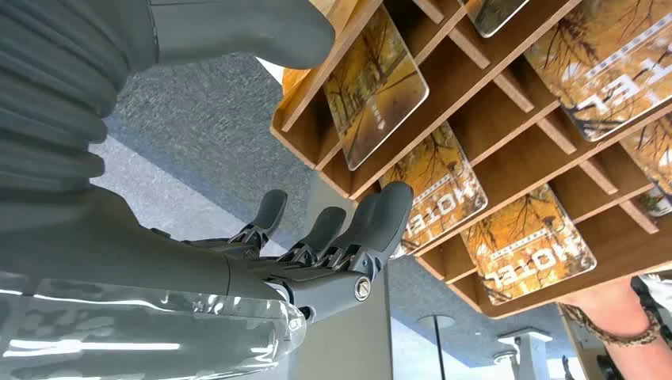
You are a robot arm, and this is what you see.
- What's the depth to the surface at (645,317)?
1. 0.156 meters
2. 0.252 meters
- 2.
